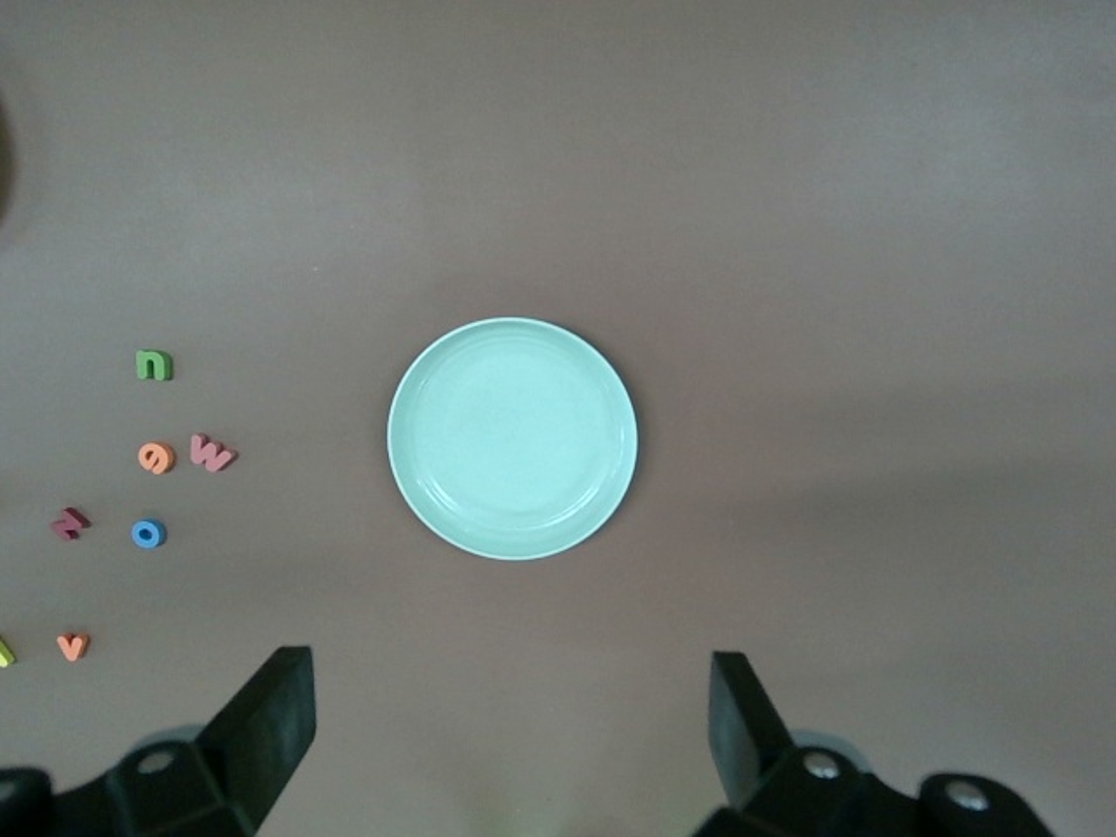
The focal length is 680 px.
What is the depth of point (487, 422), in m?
0.555
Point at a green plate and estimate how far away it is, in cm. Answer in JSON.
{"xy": [511, 436], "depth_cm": 55.7}
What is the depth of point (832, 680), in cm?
59.7
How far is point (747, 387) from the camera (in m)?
0.547
